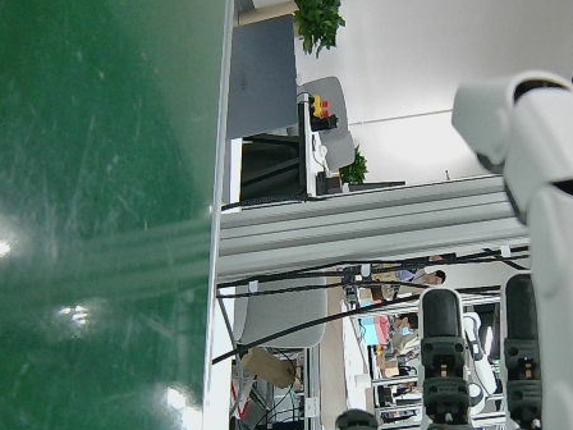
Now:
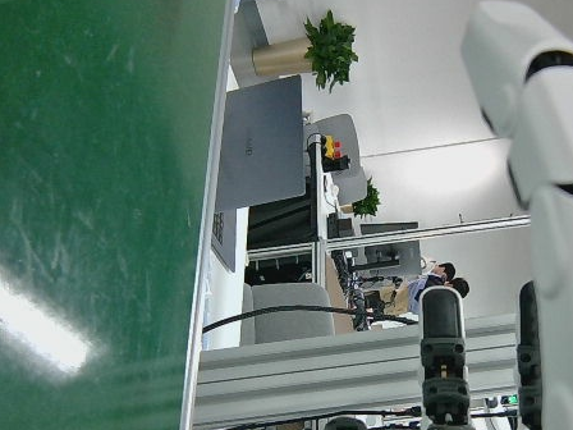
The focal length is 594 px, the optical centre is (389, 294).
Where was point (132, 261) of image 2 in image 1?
[177, 73]
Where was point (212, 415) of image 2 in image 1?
[228, 267]
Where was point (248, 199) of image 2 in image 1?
[244, 129]
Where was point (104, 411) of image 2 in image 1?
[165, 167]
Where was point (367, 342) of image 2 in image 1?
[361, 206]
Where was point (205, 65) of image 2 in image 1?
out of view
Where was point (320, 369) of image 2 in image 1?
[321, 228]
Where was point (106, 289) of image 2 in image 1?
[163, 81]
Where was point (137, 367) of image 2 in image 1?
[184, 155]
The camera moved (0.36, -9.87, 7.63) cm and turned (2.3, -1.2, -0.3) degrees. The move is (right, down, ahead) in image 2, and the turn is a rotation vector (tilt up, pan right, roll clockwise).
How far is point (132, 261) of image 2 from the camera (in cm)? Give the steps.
In image 1: (177, 73)
Lens distortion: small
Without the rotation = (177, 73) rotated by (-2.3, 1.2, 0.3) degrees = (195, 100)
Shift in y = 100 − 261 = -161 px
Pixels from centre = 100 − 294 = -194 px
Depth = (focal length × move down − pixels from centre × move ahead) / shift = (594 × (-9.87) − (-194) × 7.63) / (-161) = (-5862.78 − (-1480.22)) / (-161) = -4382.56 / (-161) = 27.2 cm
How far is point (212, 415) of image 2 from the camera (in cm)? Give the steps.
In image 1: (228, 267)
Lens distortion: small
Without the rotation = (228, 267) rotated by (-2.3, 1.2, 0.3) degrees = (242, 290)
Shift in y = 290 − 415 = -125 px
Pixels from centre = 290 − 294 = -4 px
Depth = (focal length × move down − pixels from centre × move ahead) / shift = (594 × (-9.87) − (-4) × 7.63) / (-125) = (-5862.78 − (-30.52)) / (-125) = -5832.26 / (-125) = 46.7 cm
